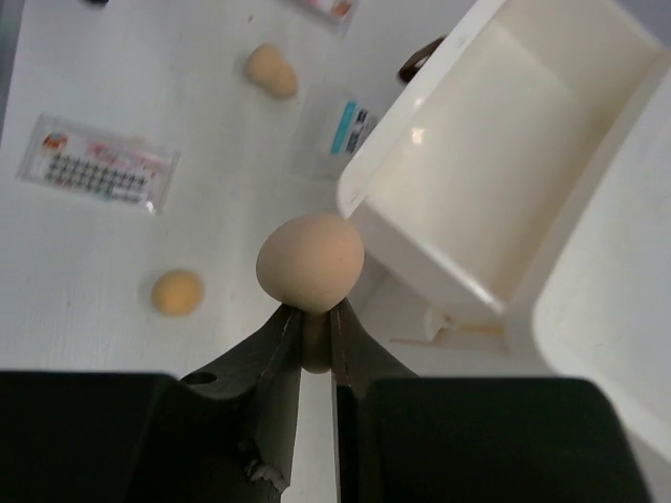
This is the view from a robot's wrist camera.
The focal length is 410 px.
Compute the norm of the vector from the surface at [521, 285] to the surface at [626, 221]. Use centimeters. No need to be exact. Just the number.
8

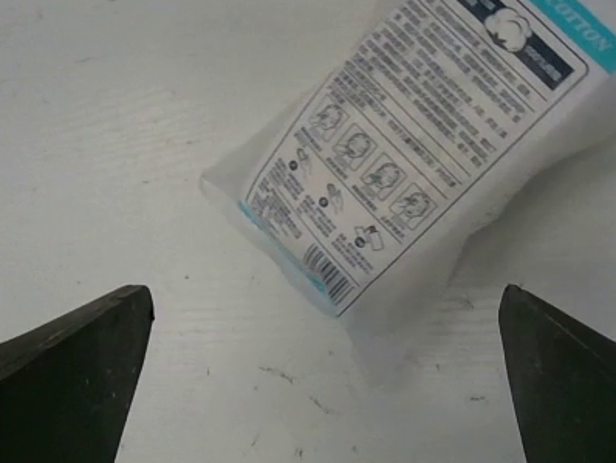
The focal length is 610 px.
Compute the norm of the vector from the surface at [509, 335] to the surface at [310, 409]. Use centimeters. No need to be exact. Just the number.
14

